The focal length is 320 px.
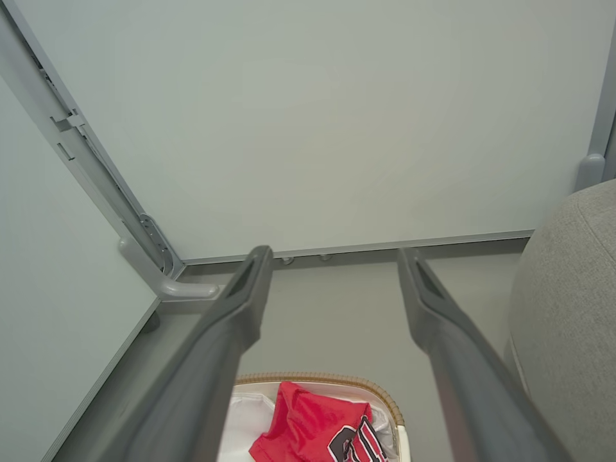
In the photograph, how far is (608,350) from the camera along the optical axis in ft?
0.72

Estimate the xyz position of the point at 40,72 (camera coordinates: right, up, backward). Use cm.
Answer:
(-52.5, 31.2, -61.6)

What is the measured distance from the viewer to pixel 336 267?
32.56 inches

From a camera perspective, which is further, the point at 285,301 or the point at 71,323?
the point at 285,301

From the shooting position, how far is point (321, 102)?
0.57m

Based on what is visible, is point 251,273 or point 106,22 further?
point 106,22

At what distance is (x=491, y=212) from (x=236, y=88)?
56.2 cm

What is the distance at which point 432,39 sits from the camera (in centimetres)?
47.8

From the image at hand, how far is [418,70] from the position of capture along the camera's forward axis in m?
0.51

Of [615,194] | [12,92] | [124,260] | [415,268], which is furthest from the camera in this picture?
[124,260]

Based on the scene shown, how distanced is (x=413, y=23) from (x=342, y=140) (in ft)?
0.72

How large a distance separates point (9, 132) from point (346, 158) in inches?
22.95

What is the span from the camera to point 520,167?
0.56 meters

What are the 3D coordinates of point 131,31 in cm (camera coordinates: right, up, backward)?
(-31.3, 35.4, -55.7)

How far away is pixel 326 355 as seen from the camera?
62.7 centimetres

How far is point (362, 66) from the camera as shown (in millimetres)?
521

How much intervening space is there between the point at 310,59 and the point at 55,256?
574 mm

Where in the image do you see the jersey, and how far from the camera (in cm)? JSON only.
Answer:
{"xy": [315, 427], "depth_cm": 40.2}
